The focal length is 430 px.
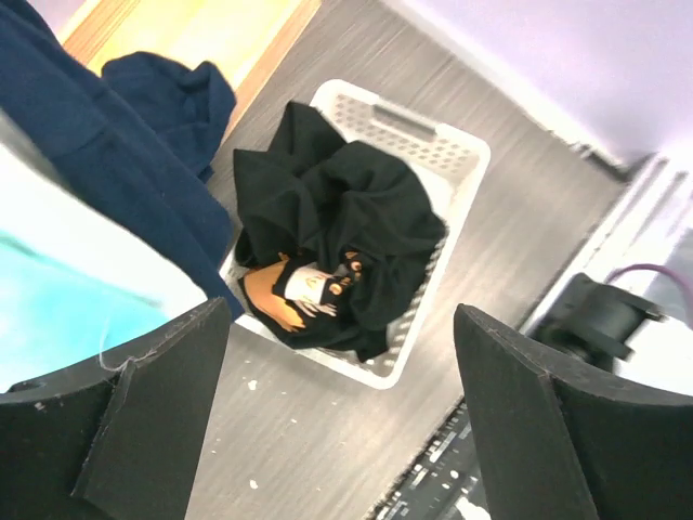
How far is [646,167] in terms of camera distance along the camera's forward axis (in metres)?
0.574

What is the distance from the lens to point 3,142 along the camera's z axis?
15.6 centimetres

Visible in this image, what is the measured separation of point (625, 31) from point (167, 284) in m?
0.570

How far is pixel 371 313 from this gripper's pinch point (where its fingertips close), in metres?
0.271

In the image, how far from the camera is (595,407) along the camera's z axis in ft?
0.217

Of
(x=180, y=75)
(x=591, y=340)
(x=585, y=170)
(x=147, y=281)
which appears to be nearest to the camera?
(x=147, y=281)

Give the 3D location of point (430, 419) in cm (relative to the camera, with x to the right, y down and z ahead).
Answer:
(9.7, 18.3, 49.1)

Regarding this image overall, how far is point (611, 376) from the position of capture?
8.4 centimetres

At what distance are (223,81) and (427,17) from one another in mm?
363

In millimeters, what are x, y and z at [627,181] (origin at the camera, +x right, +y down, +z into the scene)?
(387, -111, 578)

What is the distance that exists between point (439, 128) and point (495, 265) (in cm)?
18.5

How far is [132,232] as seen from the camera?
218 millimetres

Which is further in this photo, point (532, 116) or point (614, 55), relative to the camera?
point (532, 116)

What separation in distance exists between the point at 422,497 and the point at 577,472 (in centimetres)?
46.2

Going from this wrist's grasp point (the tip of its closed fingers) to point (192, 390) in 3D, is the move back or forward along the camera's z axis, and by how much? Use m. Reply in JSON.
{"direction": "back", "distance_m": 0.035}

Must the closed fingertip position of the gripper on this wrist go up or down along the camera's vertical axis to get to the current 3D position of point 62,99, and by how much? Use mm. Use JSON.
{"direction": "up", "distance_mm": 80}

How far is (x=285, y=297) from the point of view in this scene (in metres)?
0.399

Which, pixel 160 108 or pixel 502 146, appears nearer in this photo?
pixel 160 108

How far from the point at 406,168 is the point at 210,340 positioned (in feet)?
1.161

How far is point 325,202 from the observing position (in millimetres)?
409

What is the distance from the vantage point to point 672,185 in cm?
56.7

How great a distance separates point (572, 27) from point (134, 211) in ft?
1.867

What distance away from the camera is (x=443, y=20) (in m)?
0.653

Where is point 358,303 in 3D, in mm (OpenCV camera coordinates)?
(12, 41, 417)

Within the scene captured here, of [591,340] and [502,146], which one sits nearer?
[591,340]

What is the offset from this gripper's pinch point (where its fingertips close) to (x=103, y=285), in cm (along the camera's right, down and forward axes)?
(-11.4, -0.6, 5.2)

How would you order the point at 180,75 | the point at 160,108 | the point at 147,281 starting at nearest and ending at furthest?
the point at 147,281
the point at 160,108
the point at 180,75
